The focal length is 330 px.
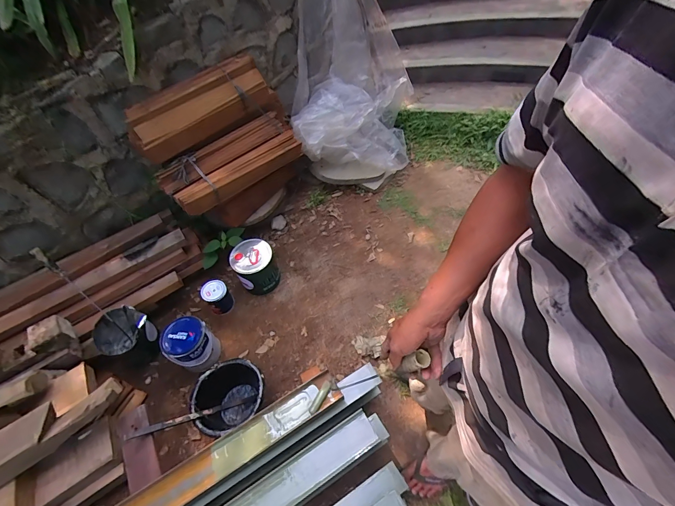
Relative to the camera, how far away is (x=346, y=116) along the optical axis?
1.797 meters

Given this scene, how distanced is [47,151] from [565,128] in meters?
1.689

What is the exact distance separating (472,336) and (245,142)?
1.377 metres

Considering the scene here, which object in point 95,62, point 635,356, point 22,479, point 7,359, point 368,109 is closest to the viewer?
point 635,356

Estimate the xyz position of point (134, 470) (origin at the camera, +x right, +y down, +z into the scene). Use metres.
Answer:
(-0.618, 0.663, 0.998)

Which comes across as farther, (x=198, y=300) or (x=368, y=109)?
(x=368, y=109)

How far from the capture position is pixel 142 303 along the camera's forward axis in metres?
1.403

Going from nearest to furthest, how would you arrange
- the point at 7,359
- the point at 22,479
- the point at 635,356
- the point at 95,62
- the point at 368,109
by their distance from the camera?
the point at 635,356 → the point at 22,479 → the point at 7,359 → the point at 95,62 → the point at 368,109

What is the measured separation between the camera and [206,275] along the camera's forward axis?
5.157ft

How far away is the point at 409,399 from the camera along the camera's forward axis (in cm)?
123.7

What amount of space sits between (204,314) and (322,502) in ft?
2.880

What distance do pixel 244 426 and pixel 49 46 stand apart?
152.4 cm

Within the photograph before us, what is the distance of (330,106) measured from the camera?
1832 mm

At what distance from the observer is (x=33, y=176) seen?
1.303 metres

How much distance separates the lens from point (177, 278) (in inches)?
57.07

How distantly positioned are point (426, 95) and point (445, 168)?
68.2 centimetres

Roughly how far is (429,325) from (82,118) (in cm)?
152.1

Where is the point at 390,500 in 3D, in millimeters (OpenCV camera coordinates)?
(130, 604, 798)

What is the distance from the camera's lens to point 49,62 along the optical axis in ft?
4.308

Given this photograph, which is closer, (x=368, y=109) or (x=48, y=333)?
(x=48, y=333)

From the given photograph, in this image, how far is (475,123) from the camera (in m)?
2.140

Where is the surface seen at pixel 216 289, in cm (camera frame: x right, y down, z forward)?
(-52.5, 15.8, 142.3)
